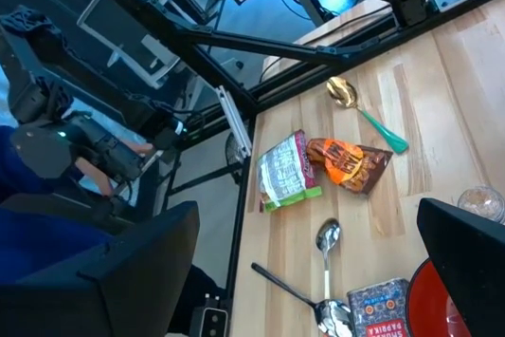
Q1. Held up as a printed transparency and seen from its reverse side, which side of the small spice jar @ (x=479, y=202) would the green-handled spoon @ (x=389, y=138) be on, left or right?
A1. right

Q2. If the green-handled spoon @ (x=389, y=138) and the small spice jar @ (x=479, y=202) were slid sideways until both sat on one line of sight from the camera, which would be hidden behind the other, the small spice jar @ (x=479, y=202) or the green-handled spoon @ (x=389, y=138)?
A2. the green-handled spoon

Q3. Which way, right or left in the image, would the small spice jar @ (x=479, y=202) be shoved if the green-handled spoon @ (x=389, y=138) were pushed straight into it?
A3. right

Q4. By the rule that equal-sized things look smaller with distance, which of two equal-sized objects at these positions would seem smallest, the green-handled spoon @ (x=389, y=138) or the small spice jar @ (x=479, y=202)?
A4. the green-handled spoon

